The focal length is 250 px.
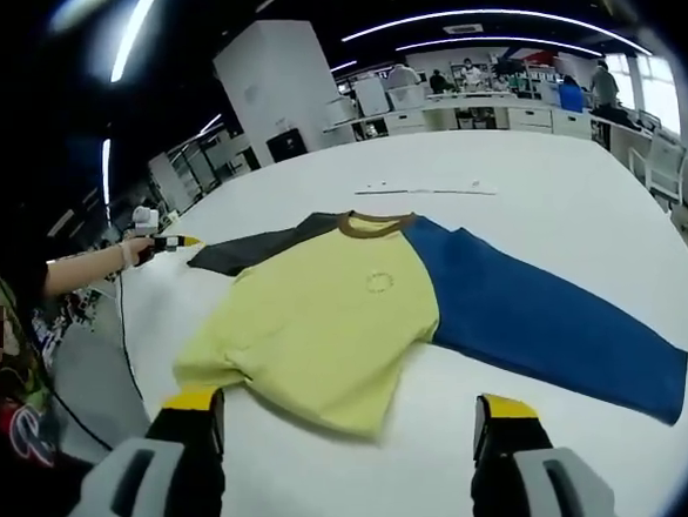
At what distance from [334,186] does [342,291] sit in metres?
0.417

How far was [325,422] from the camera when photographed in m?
0.153

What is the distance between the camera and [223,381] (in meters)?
0.212

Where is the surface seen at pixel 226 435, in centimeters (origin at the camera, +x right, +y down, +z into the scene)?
(-11.8, 17.1, 17.7)

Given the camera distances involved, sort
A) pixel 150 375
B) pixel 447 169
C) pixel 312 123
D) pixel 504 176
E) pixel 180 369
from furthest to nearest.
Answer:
pixel 312 123
pixel 447 169
pixel 504 176
pixel 150 375
pixel 180 369

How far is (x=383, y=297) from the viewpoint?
0.845ft

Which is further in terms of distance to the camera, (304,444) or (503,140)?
(503,140)

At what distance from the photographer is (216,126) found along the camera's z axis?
4.617 meters

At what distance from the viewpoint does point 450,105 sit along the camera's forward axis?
1.814 meters

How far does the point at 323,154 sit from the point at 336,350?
3.487 ft

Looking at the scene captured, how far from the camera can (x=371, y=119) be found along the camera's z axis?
6.965 feet

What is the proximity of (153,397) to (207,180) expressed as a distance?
579.2 centimetres

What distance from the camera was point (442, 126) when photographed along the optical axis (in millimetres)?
2327

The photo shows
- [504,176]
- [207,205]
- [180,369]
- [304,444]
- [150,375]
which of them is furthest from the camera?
[207,205]

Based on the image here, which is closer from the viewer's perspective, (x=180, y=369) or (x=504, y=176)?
(x=180, y=369)

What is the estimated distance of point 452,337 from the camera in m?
0.191

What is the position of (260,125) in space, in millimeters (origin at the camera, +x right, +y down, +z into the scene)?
(-1056, -1715, 2697)

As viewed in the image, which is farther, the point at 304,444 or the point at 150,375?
the point at 150,375

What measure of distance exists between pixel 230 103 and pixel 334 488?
3.759 meters

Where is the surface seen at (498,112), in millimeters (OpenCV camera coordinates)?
(2568, -2542, 3046)

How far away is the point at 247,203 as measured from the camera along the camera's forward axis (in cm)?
84.0

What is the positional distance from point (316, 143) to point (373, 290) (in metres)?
2.860

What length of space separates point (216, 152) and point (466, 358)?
609.7 cm
